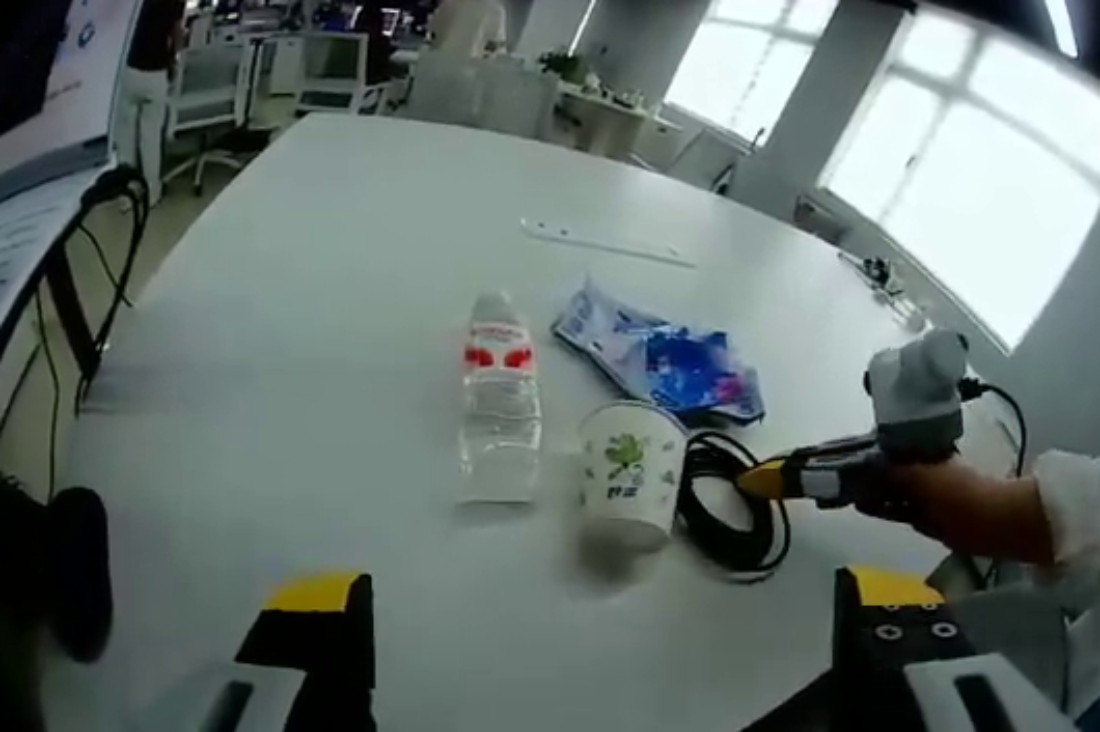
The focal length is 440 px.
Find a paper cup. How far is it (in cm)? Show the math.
Position in the image: (636, 440)
Edge pixels: (617, 548), (637, 402)
Span in the image = sqrt((637 - 617)**2 + (548 - 402)**2) = 147 px
Physical span ~ 9.1 cm
Distance from the camera = focal length * physical span / span in the image = 440 * 9.1 / 147 = 27.2 cm
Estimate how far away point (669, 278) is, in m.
0.61
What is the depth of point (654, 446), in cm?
26.1
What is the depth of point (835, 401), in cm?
54.2
